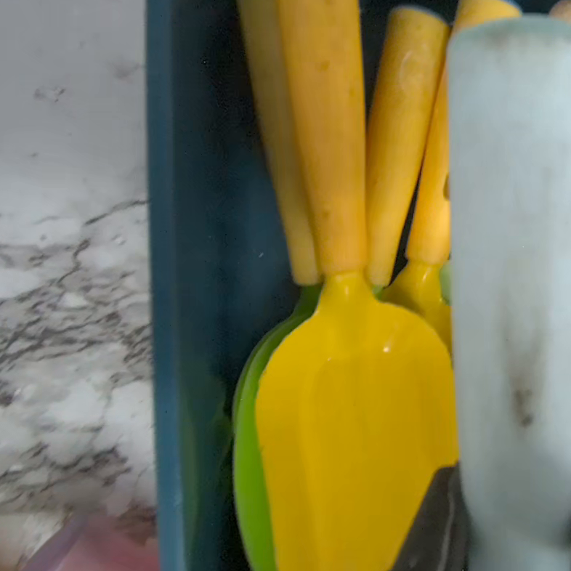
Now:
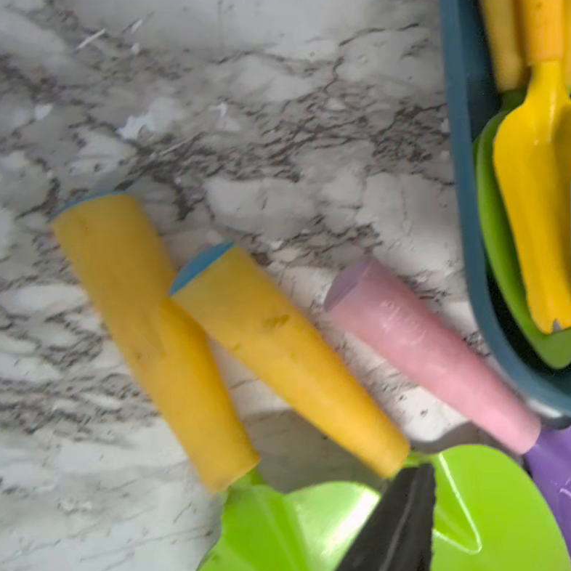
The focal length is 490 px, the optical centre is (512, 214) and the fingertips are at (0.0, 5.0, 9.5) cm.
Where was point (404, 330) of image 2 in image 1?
out of view
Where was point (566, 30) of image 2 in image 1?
[370, 231]
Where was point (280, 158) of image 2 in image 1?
out of view
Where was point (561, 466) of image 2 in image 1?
out of view
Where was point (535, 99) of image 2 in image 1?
[328, 313]
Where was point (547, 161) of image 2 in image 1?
[342, 382]
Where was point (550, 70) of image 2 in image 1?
[344, 282]
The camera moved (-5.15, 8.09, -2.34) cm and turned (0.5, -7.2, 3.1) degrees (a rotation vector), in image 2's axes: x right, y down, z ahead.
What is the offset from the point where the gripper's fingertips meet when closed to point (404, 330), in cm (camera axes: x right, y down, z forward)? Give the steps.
Match in image 1: out of view, so can't triangulate
Estimated depth ≈ 18.0 cm
Right of the camera ≈ -4.0 cm
Down from the camera ≈ 4.0 cm
Offset = (right, down, depth) - fingertips = (-4.0, 4.0, 18.0) - (0.0, 5.0, 9.5) = (-4.0, -1.0, 8.5) cm
Is that point where the fingertips would close? no
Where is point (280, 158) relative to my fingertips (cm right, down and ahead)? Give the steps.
Match in image 1: out of view, so can't triangulate
Estimated depth ≈ 20.1 cm
Right of the camera = (x - centre x) × depth / focal length = (280 - 512) × 20.1 / 490 = -9.5 cm
Down from the camera = (y - centre y) × depth / focal length = (158 - 214) × 20.1 / 490 = -2.3 cm
Offset = (right, down, depth) - fingertips = (-9.5, -2.3, 20.1) - (0.0, 5.0, 9.5) = (-9.5, -7.3, 10.6) cm
Is that point where the fingertips would close? no
